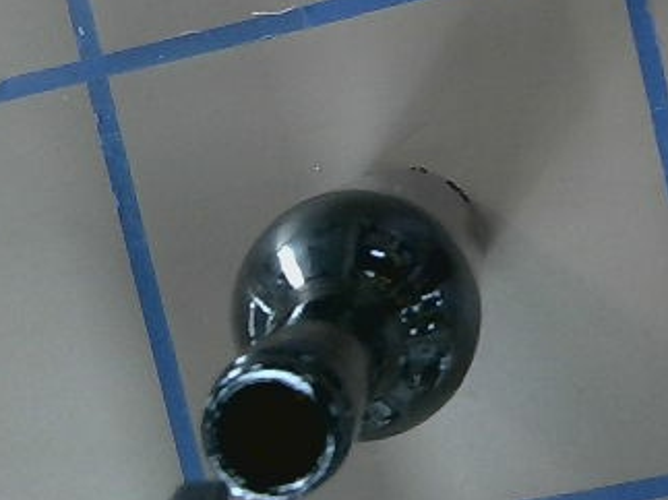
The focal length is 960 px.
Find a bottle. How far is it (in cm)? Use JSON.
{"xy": [354, 292], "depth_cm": 25.0}
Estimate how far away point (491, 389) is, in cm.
42.7
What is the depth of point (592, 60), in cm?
41.7
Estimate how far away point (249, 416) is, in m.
0.186
